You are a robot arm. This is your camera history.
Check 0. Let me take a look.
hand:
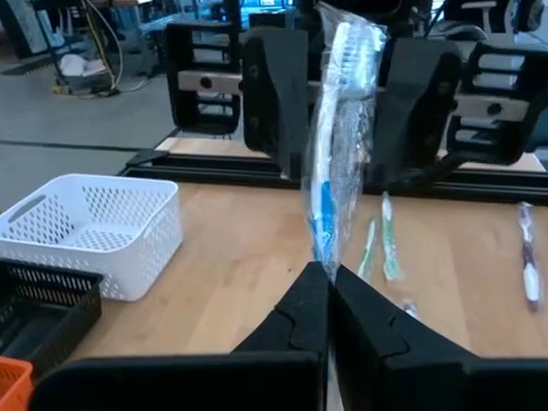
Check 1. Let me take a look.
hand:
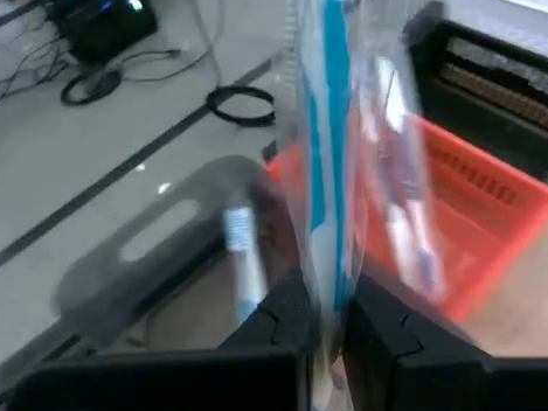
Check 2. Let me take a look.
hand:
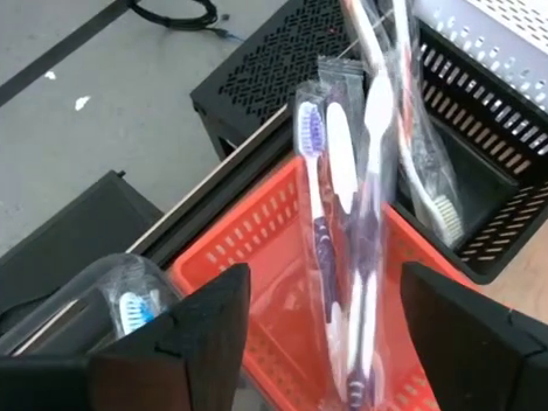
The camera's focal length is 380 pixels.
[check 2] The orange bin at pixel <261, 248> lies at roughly 25.2cm from the camera.
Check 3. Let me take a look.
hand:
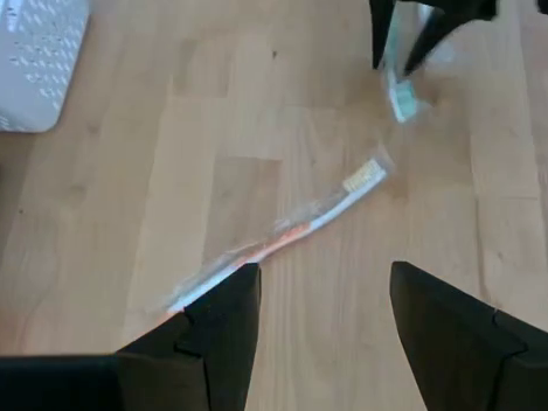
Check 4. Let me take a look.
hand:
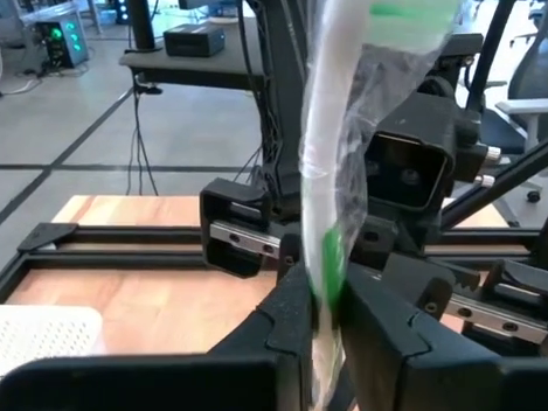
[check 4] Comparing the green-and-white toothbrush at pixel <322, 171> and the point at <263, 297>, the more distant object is the point at <263, 297>.
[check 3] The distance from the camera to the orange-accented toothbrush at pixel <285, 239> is 25.8cm.
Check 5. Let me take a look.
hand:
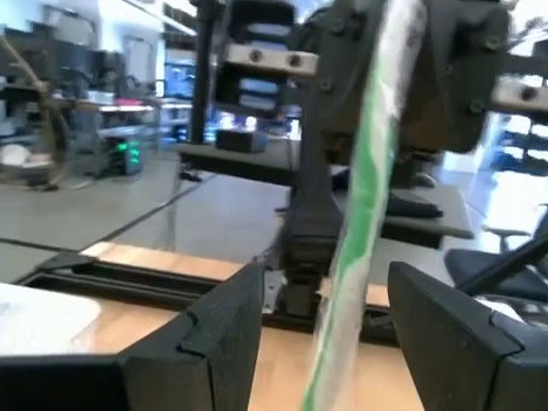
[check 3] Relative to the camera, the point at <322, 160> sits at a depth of 27.5cm.
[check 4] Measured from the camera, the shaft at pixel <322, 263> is 9.0cm away.
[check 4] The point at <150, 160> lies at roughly 252.0cm from the camera.
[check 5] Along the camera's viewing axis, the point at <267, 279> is 57.9cm out.
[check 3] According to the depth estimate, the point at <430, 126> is 27.8cm from the camera.
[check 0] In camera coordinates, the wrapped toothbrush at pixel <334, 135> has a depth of 11.6cm.
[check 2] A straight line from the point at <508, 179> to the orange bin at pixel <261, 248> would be 18.0cm long.
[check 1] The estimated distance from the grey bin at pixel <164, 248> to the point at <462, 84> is 29.2cm.
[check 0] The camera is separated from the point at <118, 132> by 320.7cm.
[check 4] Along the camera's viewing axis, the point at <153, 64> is 89.1cm out.
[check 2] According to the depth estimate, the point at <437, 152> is 22.8cm from the camera.
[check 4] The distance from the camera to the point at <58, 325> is 37.6cm.
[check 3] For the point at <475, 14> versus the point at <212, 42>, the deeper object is the point at <212, 42>.
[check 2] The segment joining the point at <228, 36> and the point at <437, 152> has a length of 128.2cm.
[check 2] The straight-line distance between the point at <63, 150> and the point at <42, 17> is 58.4cm.
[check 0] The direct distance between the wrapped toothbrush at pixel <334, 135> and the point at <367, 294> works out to 5.4cm.
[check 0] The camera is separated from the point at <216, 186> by 65.8cm.
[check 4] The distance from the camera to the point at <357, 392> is 8.6cm.
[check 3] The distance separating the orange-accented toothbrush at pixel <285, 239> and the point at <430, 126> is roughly 13.8cm.
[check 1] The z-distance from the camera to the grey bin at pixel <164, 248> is 25.2cm.
